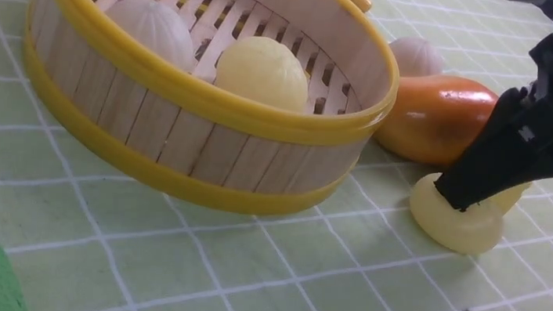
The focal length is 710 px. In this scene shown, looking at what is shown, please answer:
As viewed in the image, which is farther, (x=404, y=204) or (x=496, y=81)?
(x=496, y=81)

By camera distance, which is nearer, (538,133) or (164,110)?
(164,110)

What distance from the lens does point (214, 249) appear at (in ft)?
1.134

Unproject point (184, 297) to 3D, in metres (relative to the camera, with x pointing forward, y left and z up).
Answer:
(0.314, 0.041, -0.064)

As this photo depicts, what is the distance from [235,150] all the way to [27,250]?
4.36 inches

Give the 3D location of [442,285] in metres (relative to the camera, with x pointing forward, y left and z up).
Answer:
(0.410, -0.095, -0.074)

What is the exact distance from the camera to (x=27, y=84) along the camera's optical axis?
37.4 centimetres

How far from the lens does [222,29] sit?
467 millimetres

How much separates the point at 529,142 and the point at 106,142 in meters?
0.222

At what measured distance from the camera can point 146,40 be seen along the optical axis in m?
0.352

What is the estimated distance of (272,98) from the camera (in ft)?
1.241

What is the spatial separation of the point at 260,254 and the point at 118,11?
0.470ft

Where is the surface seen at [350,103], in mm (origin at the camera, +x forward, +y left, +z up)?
(462, -47, 33)

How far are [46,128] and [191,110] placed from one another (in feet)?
0.264

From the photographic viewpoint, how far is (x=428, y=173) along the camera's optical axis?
1.629ft

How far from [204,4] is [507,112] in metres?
0.208

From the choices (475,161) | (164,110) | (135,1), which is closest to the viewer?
(164,110)

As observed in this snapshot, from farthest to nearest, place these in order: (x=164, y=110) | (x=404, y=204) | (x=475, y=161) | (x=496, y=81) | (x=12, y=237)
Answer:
1. (x=496, y=81)
2. (x=404, y=204)
3. (x=475, y=161)
4. (x=164, y=110)
5. (x=12, y=237)

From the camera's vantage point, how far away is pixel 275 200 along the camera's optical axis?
0.380 metres

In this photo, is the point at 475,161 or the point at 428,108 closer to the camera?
the point at 475,161

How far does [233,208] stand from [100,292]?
9.9 cm

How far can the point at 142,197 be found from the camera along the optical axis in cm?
35.1

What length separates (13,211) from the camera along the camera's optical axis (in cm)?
30.5
